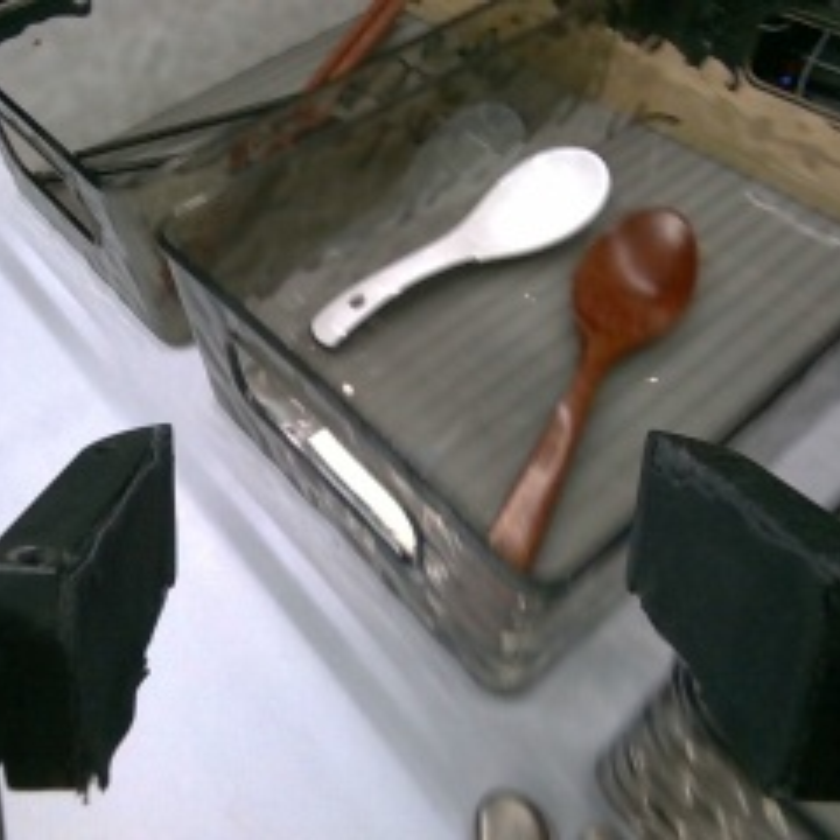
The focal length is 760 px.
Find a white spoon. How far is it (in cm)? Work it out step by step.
Pixel: (474, 239)
Edge pixels: (317, 336), (602, 165)
Size in pixels = sqrt((602 - 317)^2 + (336 - 165)^2) = 332 px
True size ≈ 13.4 cm
Distance = focal length * true size / size in pixels = 760 * 13.4 / 332 = 30.7 cm
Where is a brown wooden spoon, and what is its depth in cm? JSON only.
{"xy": [603, 358], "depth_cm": 25.8}
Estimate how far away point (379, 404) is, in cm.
27.1
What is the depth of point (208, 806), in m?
0.200
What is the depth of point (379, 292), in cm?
28.4
